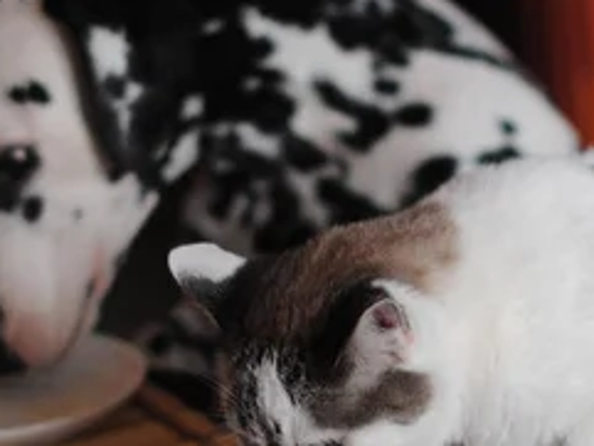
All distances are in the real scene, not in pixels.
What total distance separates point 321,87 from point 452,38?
0.38 ft

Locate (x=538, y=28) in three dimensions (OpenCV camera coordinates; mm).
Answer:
(259, -209, 1915)

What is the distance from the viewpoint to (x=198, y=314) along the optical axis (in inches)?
56.2

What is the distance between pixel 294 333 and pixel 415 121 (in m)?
0.36

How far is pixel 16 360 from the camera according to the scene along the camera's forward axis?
4.22ft

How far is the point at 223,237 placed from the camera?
1397 millimetres

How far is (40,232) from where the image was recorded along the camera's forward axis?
1290 mm

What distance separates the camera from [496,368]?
1031 millimetres

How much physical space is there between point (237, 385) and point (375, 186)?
1.06ft

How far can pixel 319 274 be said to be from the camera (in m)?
1.03

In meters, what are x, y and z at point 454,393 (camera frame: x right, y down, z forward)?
(0.09, 0.10, 1.03)

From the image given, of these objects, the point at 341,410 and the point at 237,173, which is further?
the point at 237,173

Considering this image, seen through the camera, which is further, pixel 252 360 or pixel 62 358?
pixel 62 358

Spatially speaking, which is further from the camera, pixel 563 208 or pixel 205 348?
pixel 205 348

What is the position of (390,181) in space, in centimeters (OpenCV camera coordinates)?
(7, -3, 131)

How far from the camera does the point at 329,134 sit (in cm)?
133

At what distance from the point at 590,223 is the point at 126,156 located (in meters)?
0.37

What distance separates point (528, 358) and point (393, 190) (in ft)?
1.02

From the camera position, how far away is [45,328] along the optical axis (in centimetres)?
129

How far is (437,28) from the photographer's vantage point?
4.46ft

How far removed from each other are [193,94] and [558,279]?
0.38m
